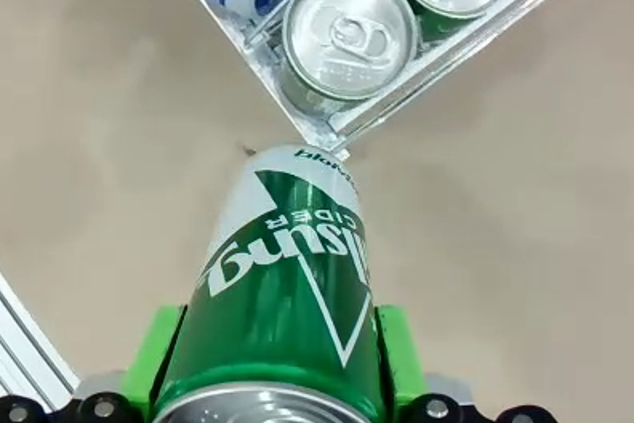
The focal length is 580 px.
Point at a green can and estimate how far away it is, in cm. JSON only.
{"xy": [271, 422], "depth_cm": 9.6}
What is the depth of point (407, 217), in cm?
35.9
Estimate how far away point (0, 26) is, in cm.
35.8
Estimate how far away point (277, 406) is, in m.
0.10
